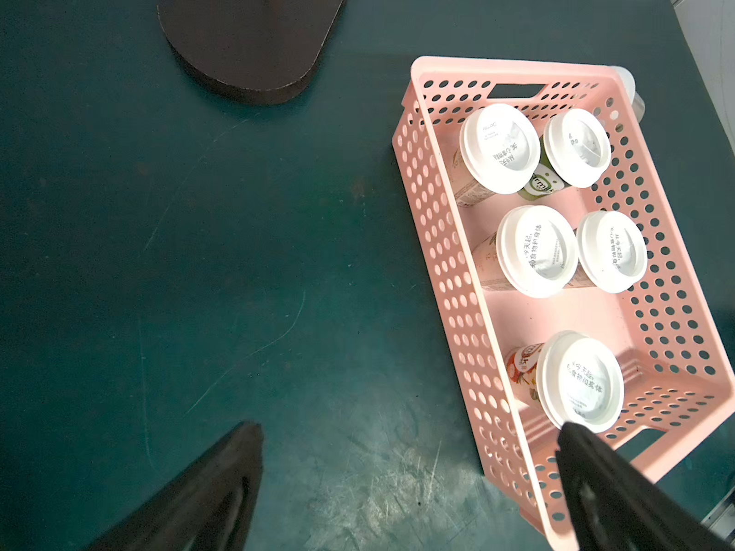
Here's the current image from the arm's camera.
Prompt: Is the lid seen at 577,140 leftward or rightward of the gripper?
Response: Right.

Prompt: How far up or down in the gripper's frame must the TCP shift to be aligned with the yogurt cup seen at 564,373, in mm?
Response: Down 80 millimeters.

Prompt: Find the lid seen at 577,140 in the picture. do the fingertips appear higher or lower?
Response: Lower.

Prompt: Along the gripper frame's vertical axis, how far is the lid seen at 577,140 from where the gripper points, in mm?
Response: Up 56 millimeters.

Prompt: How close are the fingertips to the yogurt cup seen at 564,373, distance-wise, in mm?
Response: 174 millimeters.

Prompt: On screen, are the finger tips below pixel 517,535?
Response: No.

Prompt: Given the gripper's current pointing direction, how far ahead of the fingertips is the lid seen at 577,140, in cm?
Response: 24.9 centimeters.

